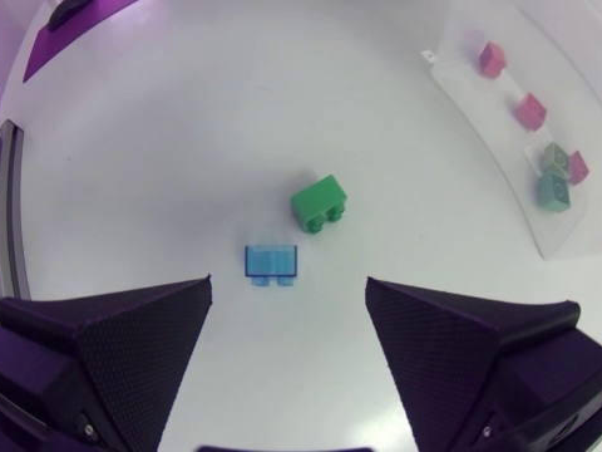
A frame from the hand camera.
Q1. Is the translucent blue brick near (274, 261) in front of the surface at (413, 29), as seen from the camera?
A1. Yes.

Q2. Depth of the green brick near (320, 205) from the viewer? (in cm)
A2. 17.8 centimetres.

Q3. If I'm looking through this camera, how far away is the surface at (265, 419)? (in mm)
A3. 171 millimetres.

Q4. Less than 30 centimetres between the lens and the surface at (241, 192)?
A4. Yes.

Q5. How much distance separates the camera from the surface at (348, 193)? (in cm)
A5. 21.3 centimetres.

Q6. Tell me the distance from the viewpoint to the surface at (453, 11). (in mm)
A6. 155 millimetres.

